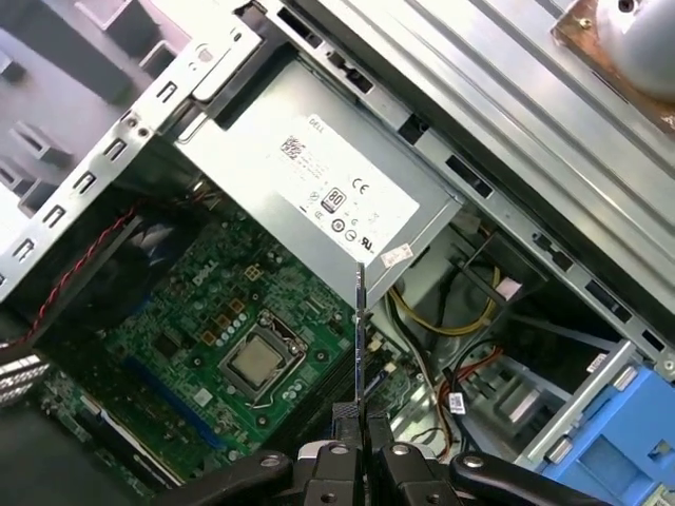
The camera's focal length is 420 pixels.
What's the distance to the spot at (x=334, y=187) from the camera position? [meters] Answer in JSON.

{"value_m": 0.215}

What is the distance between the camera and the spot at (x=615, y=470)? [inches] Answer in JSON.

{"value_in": 8.0}

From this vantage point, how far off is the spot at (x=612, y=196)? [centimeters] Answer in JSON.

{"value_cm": 37.0}

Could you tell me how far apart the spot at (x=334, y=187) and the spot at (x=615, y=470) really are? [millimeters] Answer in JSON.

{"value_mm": 197}

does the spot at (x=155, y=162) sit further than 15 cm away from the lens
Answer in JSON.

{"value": true}

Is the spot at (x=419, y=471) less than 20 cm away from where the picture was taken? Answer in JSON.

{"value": true}

